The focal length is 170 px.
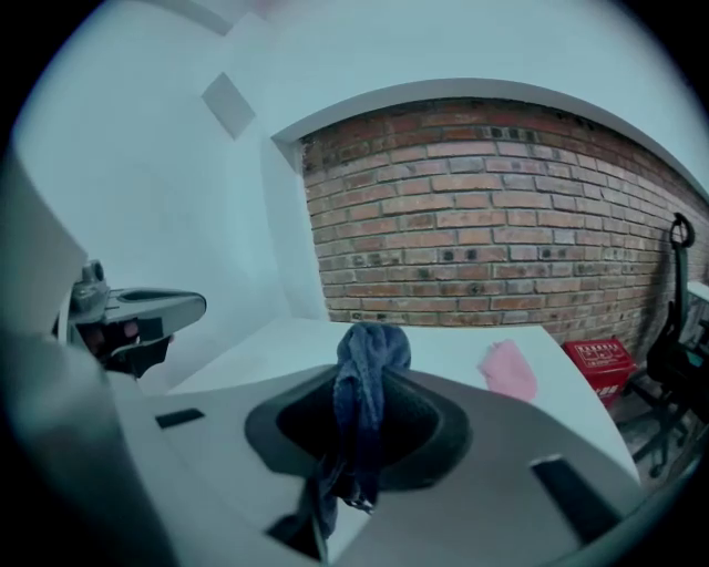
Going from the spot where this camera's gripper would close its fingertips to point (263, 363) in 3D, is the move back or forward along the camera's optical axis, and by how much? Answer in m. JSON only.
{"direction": "forward", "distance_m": 0.224}

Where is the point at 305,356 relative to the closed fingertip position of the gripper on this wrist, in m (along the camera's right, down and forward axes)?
(-0.119, 0.111, 0.245)

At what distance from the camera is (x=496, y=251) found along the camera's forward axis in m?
0.458

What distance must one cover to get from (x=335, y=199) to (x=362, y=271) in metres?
0.297

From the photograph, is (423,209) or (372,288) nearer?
(423,209)

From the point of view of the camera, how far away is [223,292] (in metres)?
0.465

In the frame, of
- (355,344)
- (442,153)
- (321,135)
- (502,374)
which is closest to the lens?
(355,344)

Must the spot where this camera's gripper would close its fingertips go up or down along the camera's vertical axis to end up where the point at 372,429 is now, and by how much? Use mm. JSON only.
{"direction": "down", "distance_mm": 32}

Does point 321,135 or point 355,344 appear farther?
point 321,135

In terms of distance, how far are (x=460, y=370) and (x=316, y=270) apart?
24.28 inches

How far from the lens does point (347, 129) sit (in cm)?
49.2

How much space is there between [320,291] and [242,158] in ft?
2.023

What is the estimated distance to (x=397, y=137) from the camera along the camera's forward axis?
0.455 m

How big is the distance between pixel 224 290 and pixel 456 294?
80.3 cm

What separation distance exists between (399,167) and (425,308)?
508mm

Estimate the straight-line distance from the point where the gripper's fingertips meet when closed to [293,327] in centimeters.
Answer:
43.9

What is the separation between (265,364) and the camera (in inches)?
12.82

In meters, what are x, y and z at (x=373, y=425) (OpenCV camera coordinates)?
(0.008, 0.082, 0.079)

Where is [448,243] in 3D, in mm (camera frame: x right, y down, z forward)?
(290, -136, 509)

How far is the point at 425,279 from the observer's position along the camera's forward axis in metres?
0.567

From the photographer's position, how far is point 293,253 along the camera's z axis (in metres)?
0.586

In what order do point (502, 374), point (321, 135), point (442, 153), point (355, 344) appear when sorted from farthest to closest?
point (321, 135), point (442, 153), point (502, 374), point (355, 344)

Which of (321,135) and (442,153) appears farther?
(321,135)

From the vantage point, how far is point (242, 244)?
0.526 meters

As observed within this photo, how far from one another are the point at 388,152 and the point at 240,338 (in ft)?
2.730

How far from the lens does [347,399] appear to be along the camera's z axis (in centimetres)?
8.7

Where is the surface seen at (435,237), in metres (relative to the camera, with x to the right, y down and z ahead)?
(0.250, -0.155, 0.517)
